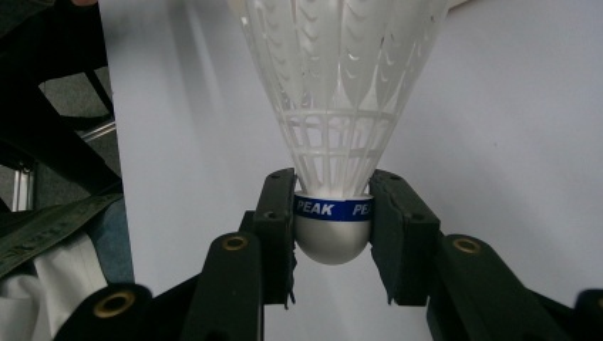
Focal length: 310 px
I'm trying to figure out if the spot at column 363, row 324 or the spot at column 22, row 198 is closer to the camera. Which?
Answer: the spot at column 363, row 324
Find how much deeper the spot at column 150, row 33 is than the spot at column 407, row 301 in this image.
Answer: 9.8 inches
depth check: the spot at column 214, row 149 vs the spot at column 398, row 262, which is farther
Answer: the spot at column 214, row 149
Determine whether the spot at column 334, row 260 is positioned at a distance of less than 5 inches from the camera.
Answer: yes
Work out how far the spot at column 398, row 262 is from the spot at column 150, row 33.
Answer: 13.9 inches
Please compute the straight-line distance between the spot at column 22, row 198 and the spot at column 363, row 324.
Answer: 58.8 inches
